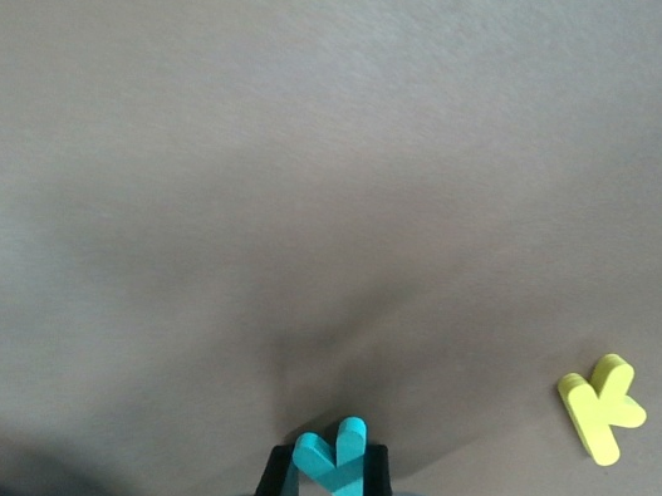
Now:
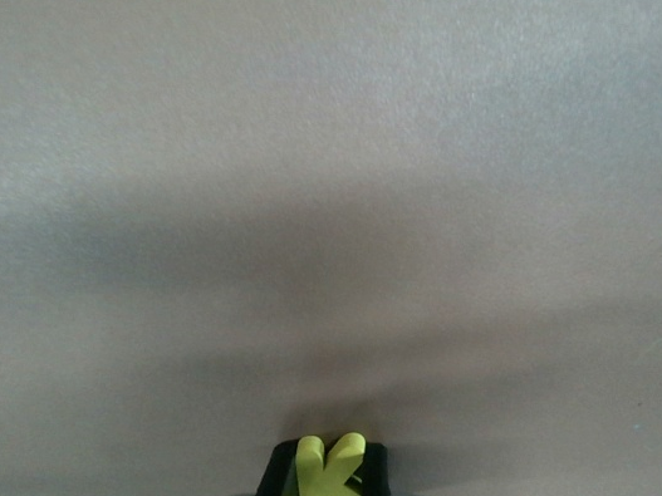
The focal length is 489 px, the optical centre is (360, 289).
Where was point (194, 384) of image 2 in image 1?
[428, 359]
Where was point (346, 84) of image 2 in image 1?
[517, 13]
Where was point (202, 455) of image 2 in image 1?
[449, 424]
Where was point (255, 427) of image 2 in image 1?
[494, 382]
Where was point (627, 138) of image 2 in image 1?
out of view
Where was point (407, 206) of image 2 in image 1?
[601, 117]
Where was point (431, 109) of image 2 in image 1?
[607, 10]
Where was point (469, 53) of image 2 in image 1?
out of view
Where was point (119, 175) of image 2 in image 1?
[315, 177]
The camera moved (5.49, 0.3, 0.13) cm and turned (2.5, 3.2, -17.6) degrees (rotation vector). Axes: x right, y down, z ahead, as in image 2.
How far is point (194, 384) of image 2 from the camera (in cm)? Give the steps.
In image 1: (428, 359)
Lens distortion: small
Without the rotation = (428, 359) rotated by (-2.5, -3.2, 17.6) degrees = (374, 393)
Disparity in x = 374 - 194 = 180 px
Pixels from centre = 374 - 360 = 14 px
Depth = (focal length * move right - pixels from centre * move ahead) / disparity = (489 * 5.49 - 14 * 0.13) / 180 = (2684.61 - 1.82) / 180 = 2682.79 / 180 = 14.9 cm
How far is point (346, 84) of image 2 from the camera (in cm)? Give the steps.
In image 1: (517, 13)
Lens distortion: small
Without the rotation = (517, 13) rotated by (-2.5, -3.2, 17.6) degrees = (554, 99)
Disparity in x = 554 - 346 = 208 px
Pixels from centre = 554 - 360 = 194 px
Depth = (focal length * move right - pixels from centre * move ahead) / disparity = (489 * 5.49 - 194 * 0.13) / 208 = (2684.61 - 25.22) / 208 = 2659.39 / 208 = 12.8 cm
